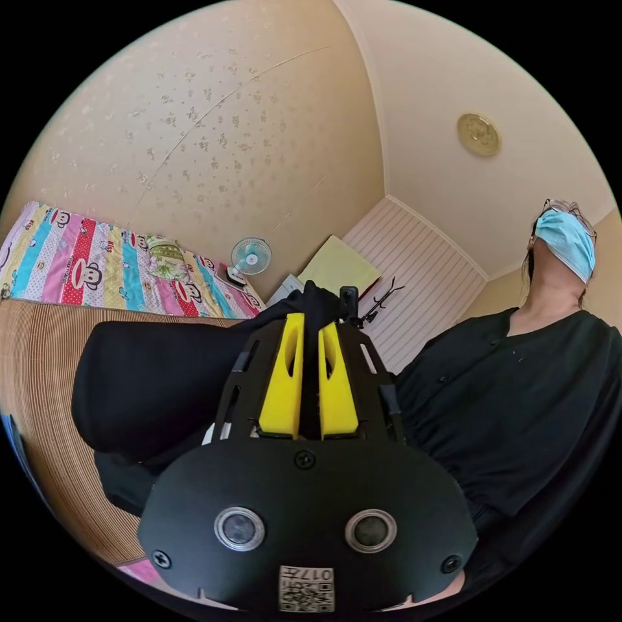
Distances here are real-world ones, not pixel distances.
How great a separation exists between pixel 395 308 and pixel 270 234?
2255mm

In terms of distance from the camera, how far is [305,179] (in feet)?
6.081

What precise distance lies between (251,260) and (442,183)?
2.919m

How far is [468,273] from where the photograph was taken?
8.440 ft

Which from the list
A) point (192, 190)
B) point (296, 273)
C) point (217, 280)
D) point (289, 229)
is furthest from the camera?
point (296, 273)

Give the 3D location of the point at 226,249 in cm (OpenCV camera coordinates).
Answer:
(-99.8, -77.0, 185.5)

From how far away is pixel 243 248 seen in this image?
170.0 centimetres

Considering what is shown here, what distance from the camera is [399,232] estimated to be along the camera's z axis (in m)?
3.043

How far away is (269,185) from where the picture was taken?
1619 mm

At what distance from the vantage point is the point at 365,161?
215.1 centimetres

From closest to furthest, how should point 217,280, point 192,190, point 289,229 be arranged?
point 192,190, point 217,280, point 289,229

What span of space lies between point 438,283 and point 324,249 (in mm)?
2099

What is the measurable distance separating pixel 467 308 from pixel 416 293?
1006 mm

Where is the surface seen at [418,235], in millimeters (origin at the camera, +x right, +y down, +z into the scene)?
(1984, -1537, 2917)

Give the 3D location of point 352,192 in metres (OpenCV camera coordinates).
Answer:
(0.631, -2.064, 2.571)

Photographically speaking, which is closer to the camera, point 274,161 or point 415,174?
point 274,161

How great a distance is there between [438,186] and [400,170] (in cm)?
74.9

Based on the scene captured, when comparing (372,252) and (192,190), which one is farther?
(372,252)

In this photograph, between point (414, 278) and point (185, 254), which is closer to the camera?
point (185, 254)

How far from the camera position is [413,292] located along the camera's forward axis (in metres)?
2.840

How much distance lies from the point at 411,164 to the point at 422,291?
7.021ft

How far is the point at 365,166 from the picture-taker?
7.398 ft

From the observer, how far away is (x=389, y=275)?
3.002 m
